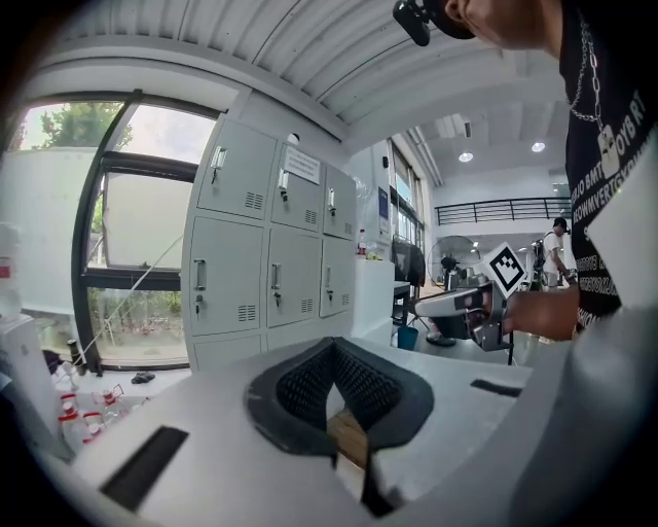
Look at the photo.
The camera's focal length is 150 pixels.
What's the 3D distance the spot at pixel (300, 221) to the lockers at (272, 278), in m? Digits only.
0.30
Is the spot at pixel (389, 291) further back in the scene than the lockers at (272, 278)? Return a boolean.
True
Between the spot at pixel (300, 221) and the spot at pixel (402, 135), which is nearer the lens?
spot at pixel (300, 221)
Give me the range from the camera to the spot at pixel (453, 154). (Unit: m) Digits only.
4.13
